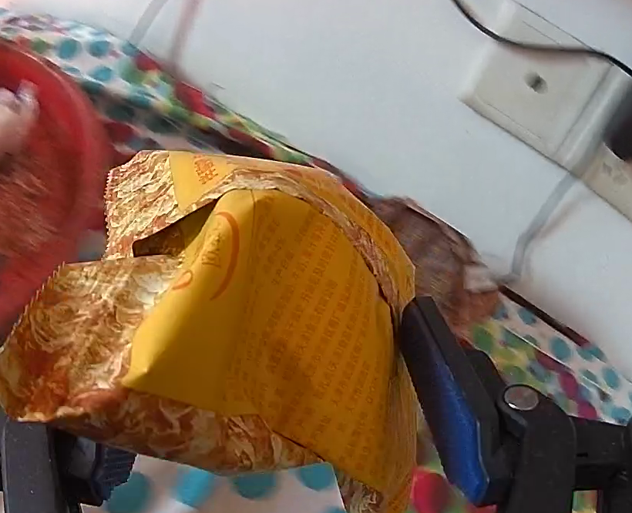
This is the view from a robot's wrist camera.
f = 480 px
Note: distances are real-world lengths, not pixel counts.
spatial distance the point at x=600, y=41 to the point at x=502, y=8 ... 69 mm.
the point at x=600, y=41 distance from viewpoint ... 239 mm.
the point at x=525, y=95 or the point at x=311, y=259 in front ... The point at x=311, y=259.
the point at x=502, y=8 depth estimate ... 255 mm.
the point at x=620, y=383 vs the point at x=363, y=14 depth delta ... 45 mm.
point-to-point distance the point at x=311, y=259–the point at x=554, y=255 ... 301 mm.
